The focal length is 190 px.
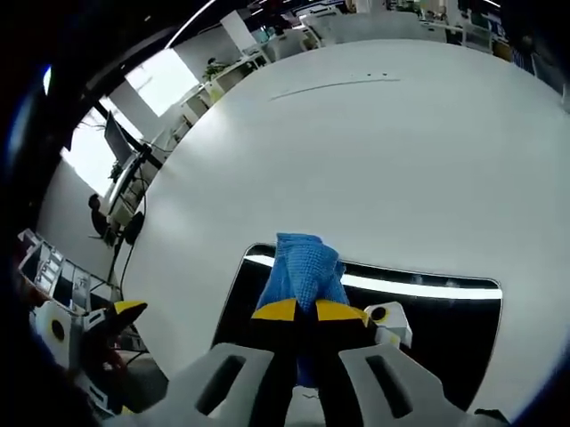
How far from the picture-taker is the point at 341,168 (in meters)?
0.187

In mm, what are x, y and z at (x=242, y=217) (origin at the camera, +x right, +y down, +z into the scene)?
(-60, 2, 210)

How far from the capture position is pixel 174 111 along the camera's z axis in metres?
3.295

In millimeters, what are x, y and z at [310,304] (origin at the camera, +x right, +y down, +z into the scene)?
(9, 48, 94)

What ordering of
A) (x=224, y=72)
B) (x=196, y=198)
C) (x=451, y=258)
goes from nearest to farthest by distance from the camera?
(x=451, y=258) → (x=196, y=198) → (x=224, y=72)

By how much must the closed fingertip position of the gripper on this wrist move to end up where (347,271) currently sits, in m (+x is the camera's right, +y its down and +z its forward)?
(0.028, -0.014, 0.003)

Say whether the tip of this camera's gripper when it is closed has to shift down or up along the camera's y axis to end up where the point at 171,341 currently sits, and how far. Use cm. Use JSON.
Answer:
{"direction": "down", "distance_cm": 10.8}

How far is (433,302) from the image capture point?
0.091 metres

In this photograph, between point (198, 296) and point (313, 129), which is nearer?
point (198, 296)

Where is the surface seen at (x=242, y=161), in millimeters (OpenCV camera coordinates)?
(-81, -85, 274)

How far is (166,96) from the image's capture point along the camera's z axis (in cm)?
299.5

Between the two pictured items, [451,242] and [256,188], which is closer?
[451,242]

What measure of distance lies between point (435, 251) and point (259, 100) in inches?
19.50

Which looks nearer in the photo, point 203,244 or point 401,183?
point 401,183

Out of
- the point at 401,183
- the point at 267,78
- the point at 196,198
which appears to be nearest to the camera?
the point at 401,183

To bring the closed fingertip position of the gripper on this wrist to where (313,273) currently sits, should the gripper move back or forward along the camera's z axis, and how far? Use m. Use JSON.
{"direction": "back", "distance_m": 0.026}

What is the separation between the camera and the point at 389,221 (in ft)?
0.455

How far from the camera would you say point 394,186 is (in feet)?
0.497

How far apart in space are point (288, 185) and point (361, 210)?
0.087 meters

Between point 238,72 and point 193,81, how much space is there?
61.08 inches

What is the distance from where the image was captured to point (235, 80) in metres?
2.869

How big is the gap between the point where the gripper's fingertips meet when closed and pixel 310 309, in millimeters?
35

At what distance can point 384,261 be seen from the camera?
0.411 ft

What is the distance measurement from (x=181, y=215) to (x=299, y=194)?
8.69 inches

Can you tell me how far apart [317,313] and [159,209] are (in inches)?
16.80

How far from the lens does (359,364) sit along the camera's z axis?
0.047 metres

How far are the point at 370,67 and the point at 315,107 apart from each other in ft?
0.734
